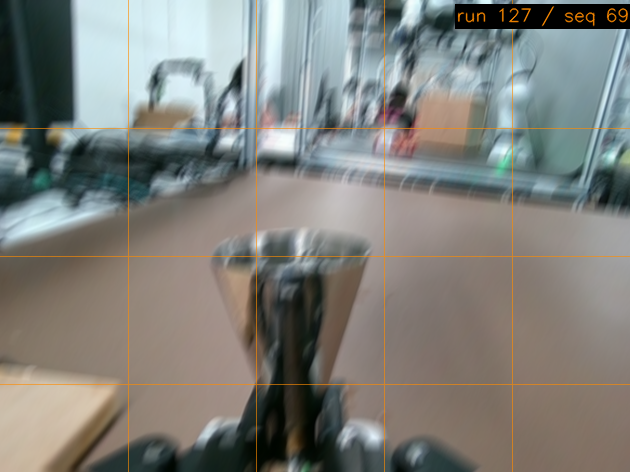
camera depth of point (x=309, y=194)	96 cm.
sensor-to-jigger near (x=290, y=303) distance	10 cm.
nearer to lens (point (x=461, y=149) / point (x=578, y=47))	Point (x=578, y=47).
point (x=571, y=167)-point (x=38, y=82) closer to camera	Point (x=38, y=82).
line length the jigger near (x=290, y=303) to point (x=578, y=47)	239 cm.
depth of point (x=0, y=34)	75 cm.
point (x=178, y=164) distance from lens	103 cm.
